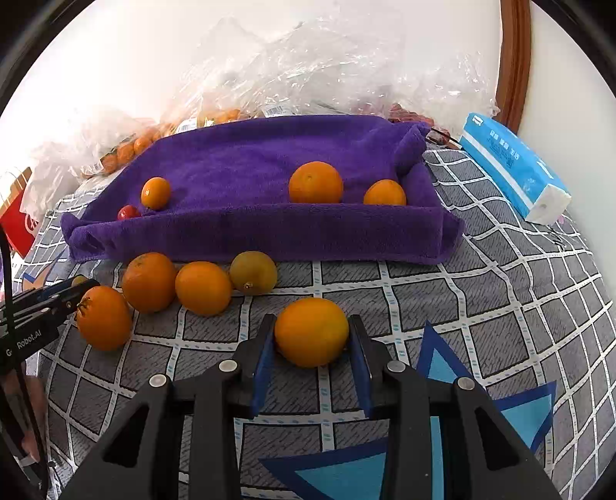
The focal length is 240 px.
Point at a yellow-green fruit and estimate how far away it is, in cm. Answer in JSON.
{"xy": [253, 273], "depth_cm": 12.9}
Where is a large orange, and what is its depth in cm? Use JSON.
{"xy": [148, 280], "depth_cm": 11.8}
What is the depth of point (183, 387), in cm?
6.7
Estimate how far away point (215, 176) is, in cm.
23.1
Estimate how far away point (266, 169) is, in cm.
23.1
